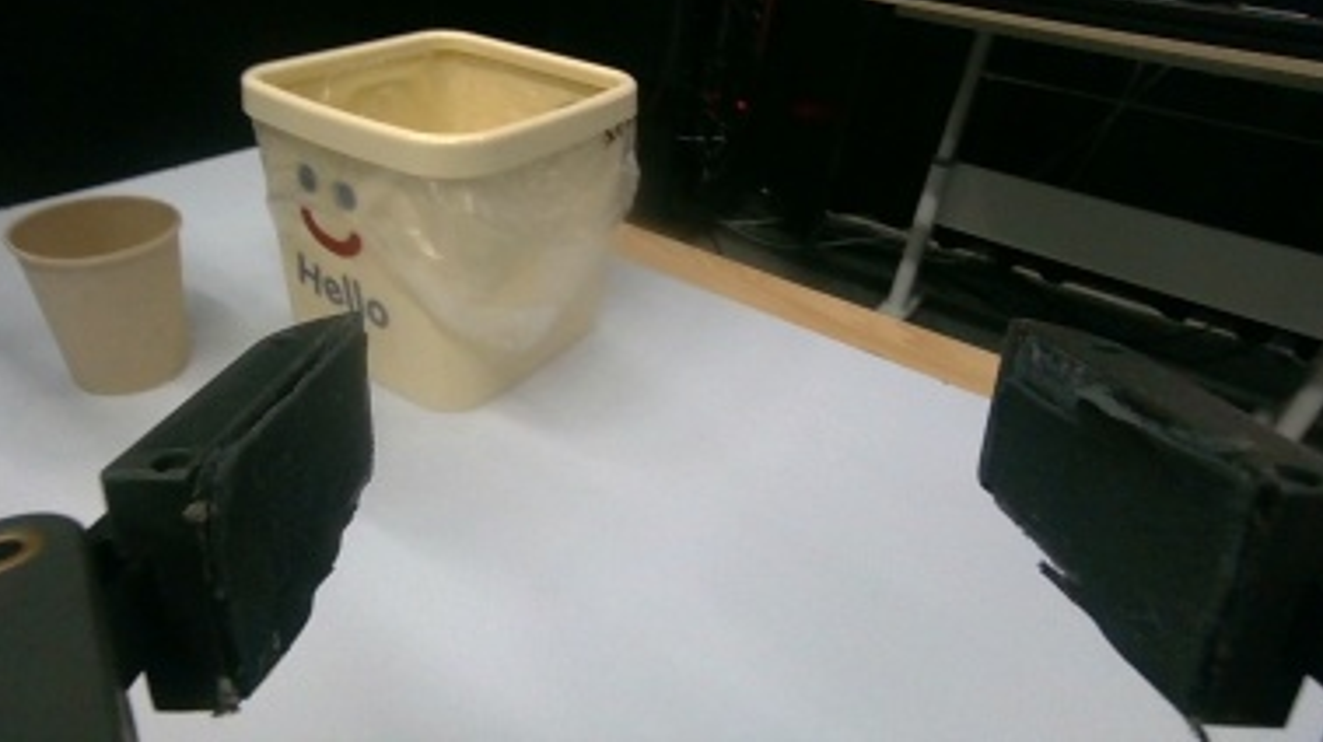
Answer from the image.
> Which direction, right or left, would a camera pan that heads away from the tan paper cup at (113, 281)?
right
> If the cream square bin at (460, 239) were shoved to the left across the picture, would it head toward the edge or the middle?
the edge
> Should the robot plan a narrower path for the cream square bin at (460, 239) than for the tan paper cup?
no
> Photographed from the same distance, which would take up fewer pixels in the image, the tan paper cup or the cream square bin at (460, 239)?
the tan paper cup
